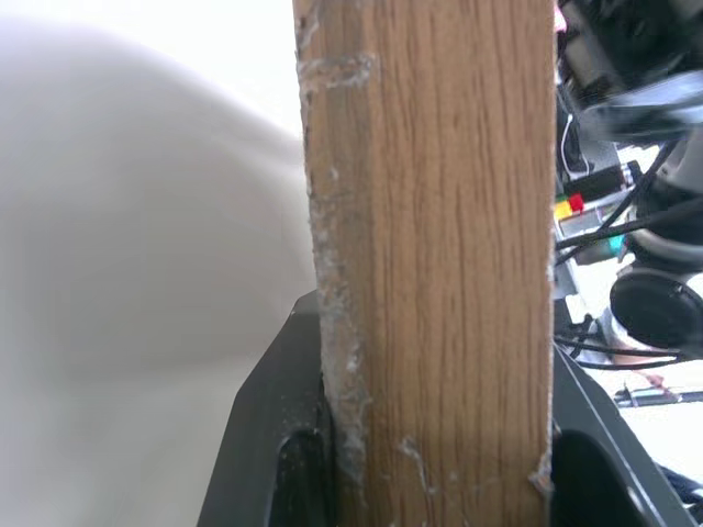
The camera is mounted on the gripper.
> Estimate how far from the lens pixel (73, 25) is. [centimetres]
It's about 14.6 centimetres away.
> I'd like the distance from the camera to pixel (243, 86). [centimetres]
20.7 centimetres, roughly.
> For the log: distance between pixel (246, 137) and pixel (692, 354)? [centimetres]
Around 34.9 centimetres.
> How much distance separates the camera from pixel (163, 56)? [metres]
Its depth is about 0.173 metres.
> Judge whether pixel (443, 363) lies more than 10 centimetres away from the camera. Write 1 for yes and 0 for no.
0
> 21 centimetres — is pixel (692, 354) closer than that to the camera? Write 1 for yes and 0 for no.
0
